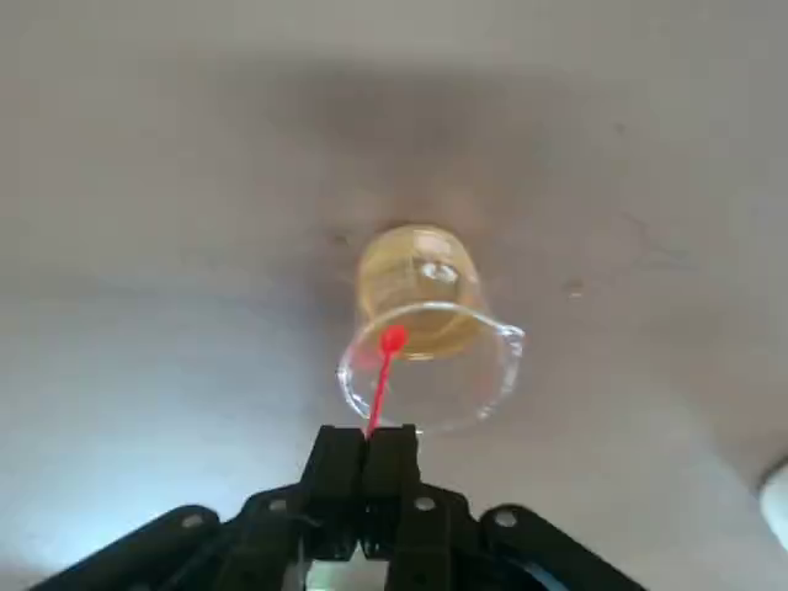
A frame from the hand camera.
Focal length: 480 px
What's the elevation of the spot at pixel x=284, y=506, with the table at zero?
Its height is 193 millimetres.
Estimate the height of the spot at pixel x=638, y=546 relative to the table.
It's 0 millimetres up.
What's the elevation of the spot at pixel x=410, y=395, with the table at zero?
Its height is 66 millimetres.
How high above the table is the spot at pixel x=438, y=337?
It's 33 millimetres up.
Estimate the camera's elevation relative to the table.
It's 255 millimetres up.
